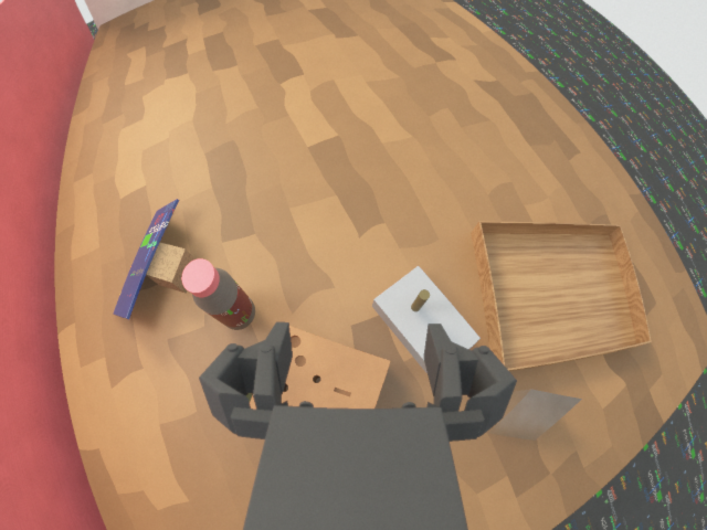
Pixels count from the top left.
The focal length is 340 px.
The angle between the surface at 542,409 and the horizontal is 59°.
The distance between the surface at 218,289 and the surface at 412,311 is 192 mm.
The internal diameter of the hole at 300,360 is 11 mm.
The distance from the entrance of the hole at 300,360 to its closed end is 6 mm.
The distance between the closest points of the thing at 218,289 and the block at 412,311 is 131 mm.
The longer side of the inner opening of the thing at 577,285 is 240 mm.
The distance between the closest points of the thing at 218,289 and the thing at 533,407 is 285 mm.
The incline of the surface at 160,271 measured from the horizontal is 1°.
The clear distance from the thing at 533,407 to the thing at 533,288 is 23 mm.
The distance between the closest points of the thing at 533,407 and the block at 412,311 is 64 mm.
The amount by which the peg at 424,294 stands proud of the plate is 44 mm.
